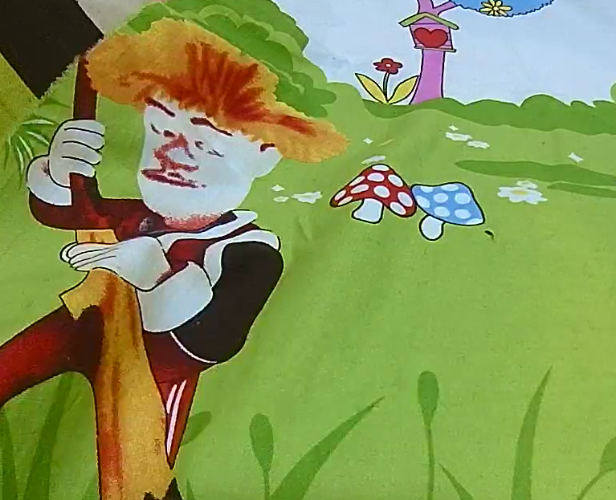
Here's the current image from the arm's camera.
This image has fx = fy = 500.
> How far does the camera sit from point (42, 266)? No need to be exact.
15 centimetres
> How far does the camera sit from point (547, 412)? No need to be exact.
12 centimetres
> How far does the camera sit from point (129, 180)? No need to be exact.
19 centimetres
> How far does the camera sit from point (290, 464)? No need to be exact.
12 centimetres
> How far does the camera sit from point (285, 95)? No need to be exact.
27 centimetres
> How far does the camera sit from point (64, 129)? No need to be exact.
18 centimetres
